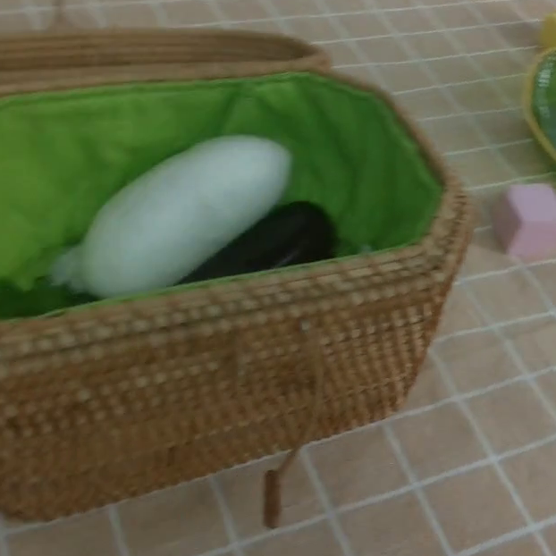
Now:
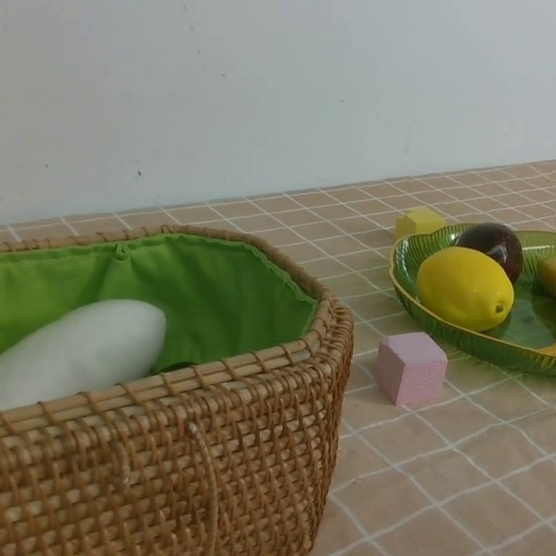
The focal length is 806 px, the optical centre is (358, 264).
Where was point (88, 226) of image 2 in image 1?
out of view
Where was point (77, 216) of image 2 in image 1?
out of view
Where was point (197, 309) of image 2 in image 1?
[322, 149]
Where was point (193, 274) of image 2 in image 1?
[323, 115]
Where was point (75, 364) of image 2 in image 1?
[200, 203]
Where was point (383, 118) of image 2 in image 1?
out of view
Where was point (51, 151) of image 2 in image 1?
out of view
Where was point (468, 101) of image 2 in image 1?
out of view
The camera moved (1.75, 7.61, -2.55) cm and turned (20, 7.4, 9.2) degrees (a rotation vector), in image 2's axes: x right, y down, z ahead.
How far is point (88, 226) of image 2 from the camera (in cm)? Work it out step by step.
In image 1: out of view, so can't triangulate
Depth: about 78.9 cm
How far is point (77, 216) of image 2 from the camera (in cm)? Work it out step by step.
In image 1: out of view, so can't triangulate
Depth: about 81.0 cm
